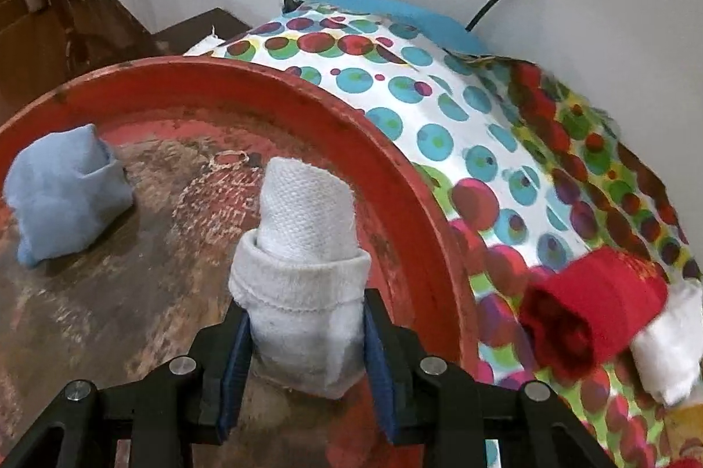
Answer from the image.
In terms of the image's left and right, which way does the white sock roll located at (302, 278) go to reach the red tray located at (424, 243)? right
Is the white sock roll located at (302, 278) too wide to fit in a gripper that opens to 3 centimeters? Answer yes or no. yes
Thinking about the white sock roll located at (302, 278), would the red tray located at (424, 243) need to go farther away from the camera or closer to the camera to end up in the same spot? closer
